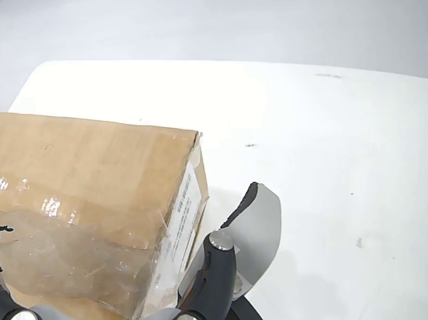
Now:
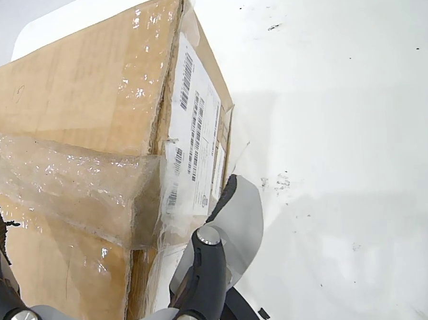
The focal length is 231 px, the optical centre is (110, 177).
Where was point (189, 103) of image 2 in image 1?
[182, 207]
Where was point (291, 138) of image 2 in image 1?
hidden
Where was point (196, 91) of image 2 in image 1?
[188, 197]
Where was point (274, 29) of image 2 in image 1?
[250, 147]
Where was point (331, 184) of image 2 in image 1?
[268, 280]
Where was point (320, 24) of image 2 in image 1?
[284, 155]
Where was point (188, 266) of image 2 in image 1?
on the gripper
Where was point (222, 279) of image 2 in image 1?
on the gripper
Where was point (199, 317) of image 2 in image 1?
on the gripper
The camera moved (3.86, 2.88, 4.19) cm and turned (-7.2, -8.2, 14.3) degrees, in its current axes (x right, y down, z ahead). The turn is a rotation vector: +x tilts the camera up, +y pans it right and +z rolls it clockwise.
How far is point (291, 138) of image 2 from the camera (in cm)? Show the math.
Same point in image 1: hidden, so can't triangulate
Estimated depth: about 20.6 cm
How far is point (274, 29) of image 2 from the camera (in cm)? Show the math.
Same point in image 1: (250, 147)
Lens distortion: too large to triangulate
Estimated depth: about 22.5 cm
